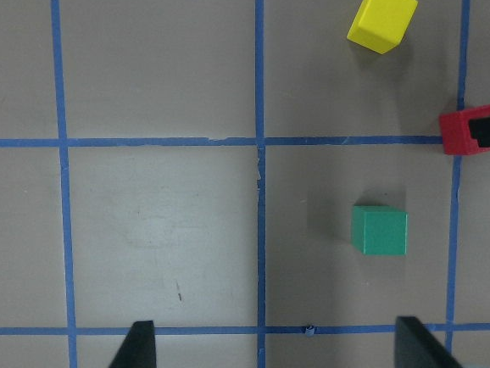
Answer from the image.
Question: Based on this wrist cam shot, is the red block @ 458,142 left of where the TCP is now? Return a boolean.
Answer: False

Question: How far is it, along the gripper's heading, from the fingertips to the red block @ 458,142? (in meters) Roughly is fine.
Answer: About 0.30 meters.

